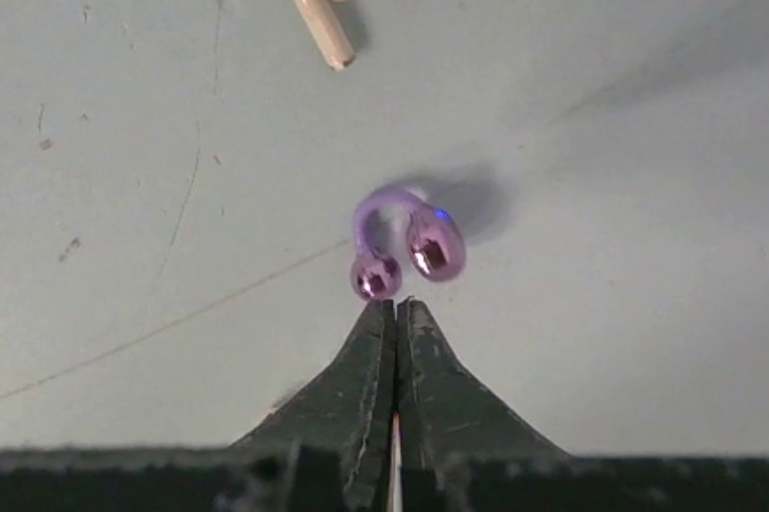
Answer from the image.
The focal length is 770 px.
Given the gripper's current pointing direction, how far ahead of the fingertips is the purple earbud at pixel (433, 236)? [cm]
3.2
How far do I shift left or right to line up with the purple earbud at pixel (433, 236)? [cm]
0.8 to the right
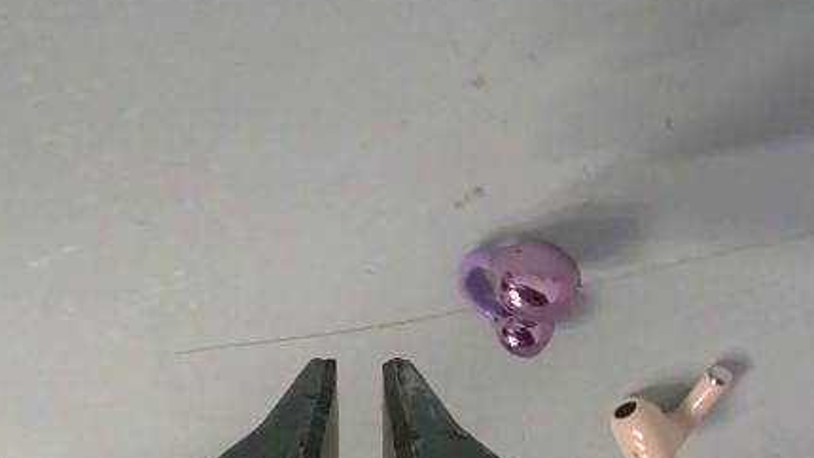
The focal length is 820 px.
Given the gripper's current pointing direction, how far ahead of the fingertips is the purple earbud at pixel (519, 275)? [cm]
3.0
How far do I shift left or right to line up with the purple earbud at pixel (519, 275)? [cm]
3.4 to the right
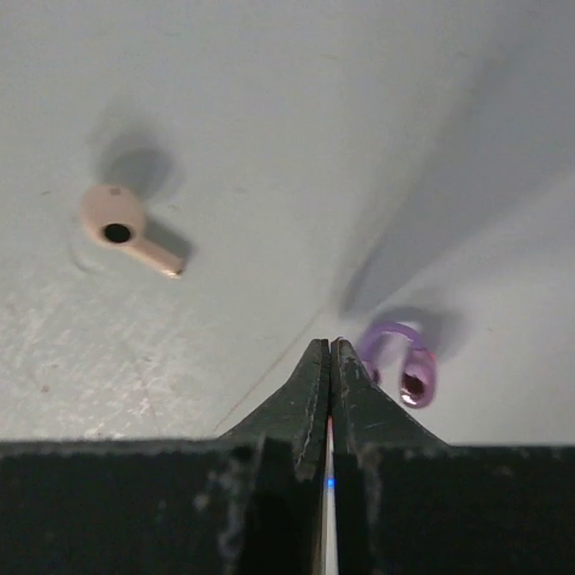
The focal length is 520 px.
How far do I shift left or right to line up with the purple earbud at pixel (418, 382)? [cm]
2.9 to the right
